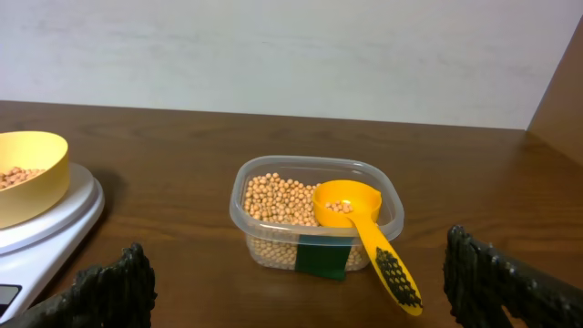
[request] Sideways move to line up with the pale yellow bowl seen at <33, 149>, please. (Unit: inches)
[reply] 11.0 in to the left.
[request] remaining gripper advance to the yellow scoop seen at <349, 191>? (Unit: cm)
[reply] 19.6 cm more.
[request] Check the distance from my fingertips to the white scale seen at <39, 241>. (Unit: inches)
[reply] Around 11.5 in to the white scale seen at <39, 241>.
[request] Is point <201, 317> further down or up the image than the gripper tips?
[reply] Point <201, 317> is further down in the image.
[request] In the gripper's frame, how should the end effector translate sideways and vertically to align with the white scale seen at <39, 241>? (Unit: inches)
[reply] In the tool frame, pointing the fingers straight at the white scale seen at <39, 241> calls for a shift of 9.1 in to the left and 4.2 in down.
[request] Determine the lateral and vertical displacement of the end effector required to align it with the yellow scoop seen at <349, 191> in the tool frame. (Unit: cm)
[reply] To line the gripper up with the yellow scoop seen at <349, 191> in its own frame, it should move 6.2 cm to the right and 8.4 cm down.
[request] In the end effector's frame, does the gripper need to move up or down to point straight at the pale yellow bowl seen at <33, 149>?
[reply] In the tool frame, the vertical direction toward the pale yellow bowl seen at <33, 149> is down.
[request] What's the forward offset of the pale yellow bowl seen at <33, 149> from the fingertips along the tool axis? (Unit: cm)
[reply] 22.2 cm forward.
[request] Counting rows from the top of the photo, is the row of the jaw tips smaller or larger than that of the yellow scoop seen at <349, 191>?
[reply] The row number is larger for the jaw tips.
